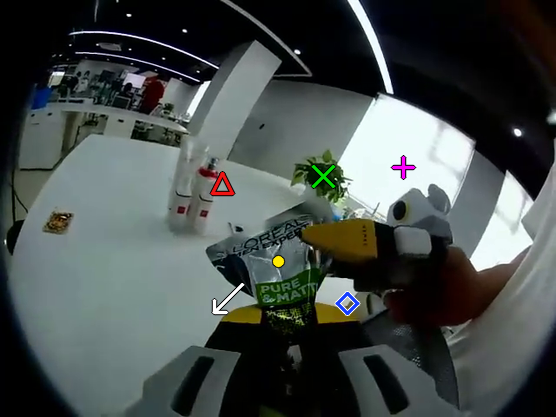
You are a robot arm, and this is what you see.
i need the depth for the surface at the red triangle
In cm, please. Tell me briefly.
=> About 72.8 cm from the camera.
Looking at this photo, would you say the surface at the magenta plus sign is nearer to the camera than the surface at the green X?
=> No
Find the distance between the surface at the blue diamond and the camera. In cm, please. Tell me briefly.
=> 39.4 cm.
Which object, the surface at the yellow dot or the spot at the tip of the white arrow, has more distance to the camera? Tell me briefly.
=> The spot at the tip of the white arrow is farther.
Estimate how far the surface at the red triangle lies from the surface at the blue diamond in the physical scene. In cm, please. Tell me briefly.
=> roughly 63.9 cm
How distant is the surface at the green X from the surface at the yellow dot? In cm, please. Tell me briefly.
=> Estimated: 109.2 cm.
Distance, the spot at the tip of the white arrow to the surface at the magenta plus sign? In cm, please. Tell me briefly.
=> Approximately 264.4 cm.
